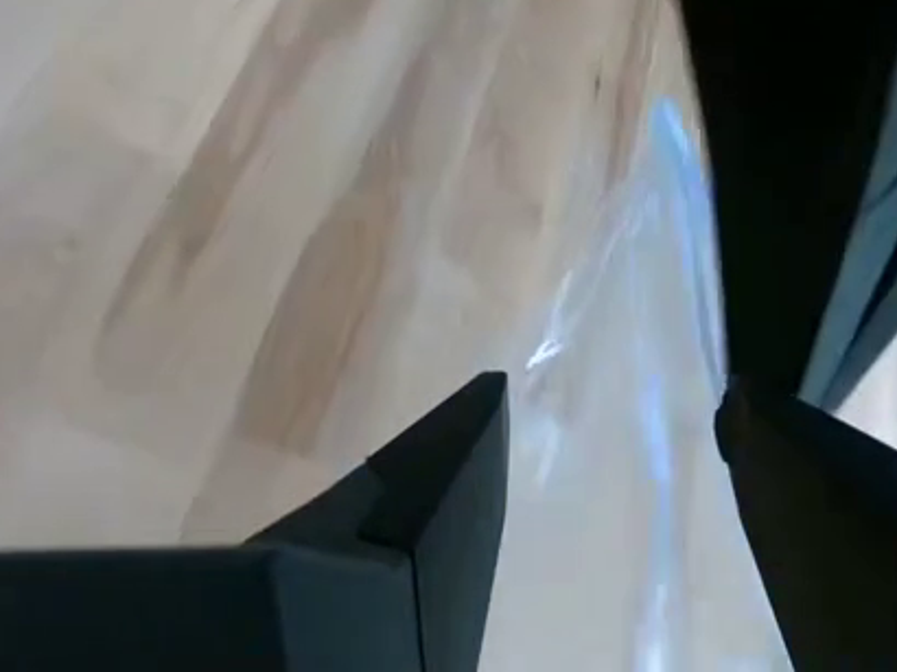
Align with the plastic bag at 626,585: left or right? right
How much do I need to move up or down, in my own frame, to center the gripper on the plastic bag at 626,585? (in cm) 16.8 cm down
